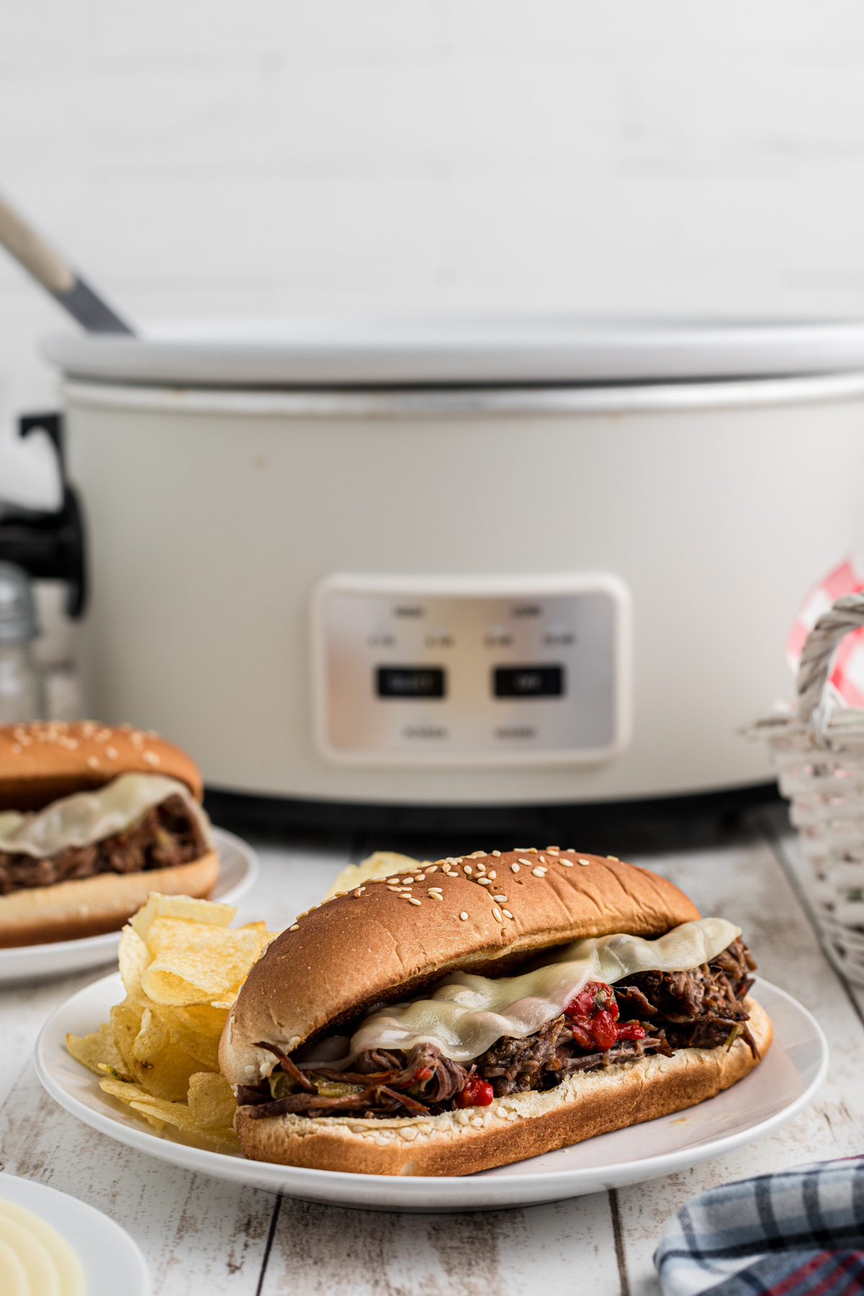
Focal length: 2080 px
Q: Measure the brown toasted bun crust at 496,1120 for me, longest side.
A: 14.6 centimetres
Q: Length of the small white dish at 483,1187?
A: 21.2 centimetres
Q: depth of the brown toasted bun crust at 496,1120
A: 57.1 centimetres
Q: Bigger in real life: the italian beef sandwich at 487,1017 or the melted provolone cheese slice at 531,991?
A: the italian beef sandwich
